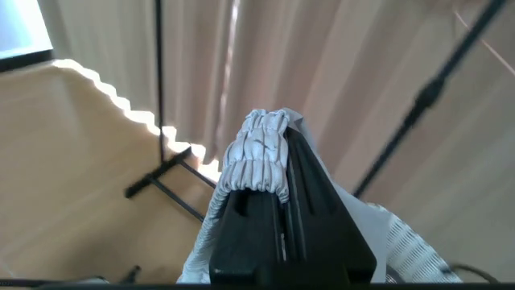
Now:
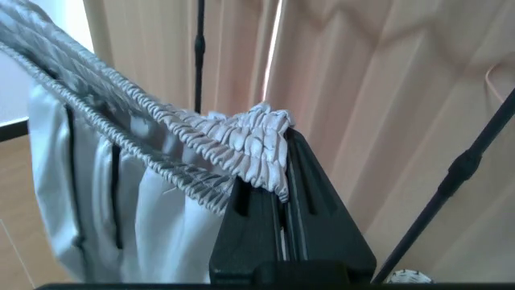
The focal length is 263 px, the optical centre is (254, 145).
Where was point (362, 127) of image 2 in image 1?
[333, 67]
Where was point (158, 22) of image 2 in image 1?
out of view
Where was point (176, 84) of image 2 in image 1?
[134, 22]
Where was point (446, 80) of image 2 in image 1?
[417, 14]
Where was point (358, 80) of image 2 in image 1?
[331, 14]
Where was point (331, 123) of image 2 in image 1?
[302, 63]
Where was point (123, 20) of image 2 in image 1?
out of view
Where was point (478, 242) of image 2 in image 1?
[430, 176]
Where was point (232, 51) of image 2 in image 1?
out of view
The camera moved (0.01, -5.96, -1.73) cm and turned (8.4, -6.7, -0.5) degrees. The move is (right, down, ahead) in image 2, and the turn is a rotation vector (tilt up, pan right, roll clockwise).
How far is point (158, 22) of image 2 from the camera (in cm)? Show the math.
Match in image 1: out of view, so can't triangulate
Depth ~ 96.9 cm
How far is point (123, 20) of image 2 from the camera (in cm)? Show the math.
Match in image 1: out of view, so can't triangulate
Depth ~ 106.5 cm
